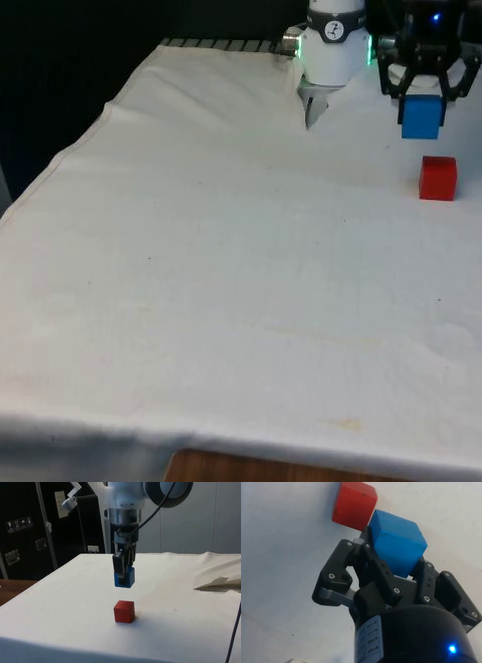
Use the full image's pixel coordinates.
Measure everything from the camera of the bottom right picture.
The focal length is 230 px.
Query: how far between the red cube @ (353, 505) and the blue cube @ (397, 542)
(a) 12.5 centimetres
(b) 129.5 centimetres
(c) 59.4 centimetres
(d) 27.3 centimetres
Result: a
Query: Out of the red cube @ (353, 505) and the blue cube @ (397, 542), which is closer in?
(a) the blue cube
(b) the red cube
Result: a
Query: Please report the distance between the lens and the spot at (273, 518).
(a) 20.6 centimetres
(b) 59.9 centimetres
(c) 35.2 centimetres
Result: c
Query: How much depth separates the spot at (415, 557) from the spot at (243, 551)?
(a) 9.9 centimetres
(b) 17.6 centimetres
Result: b
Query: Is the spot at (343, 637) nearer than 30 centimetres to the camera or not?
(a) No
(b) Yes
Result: a
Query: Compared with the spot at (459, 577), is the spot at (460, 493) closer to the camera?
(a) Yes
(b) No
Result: a
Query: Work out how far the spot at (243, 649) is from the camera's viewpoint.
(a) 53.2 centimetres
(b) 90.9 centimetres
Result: a
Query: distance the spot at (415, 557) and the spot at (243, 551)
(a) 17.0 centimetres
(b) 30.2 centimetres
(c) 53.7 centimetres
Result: b
